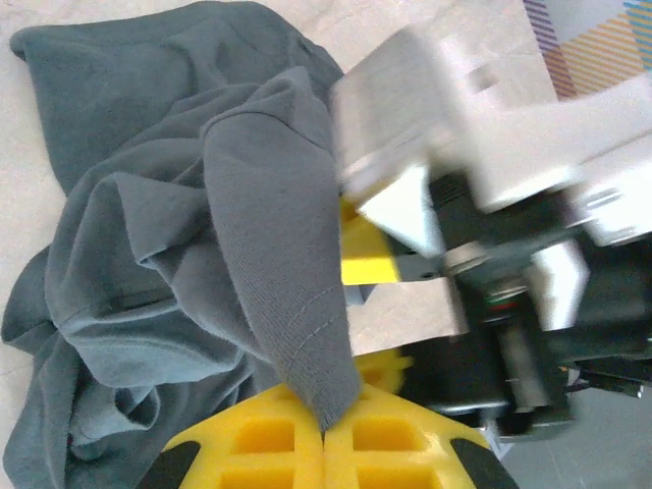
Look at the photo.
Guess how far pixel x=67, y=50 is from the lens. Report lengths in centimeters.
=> 26.8cm
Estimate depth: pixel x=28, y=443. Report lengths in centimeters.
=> 23.4cm
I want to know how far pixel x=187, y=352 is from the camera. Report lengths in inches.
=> 9.4in
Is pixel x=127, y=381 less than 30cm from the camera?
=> yes
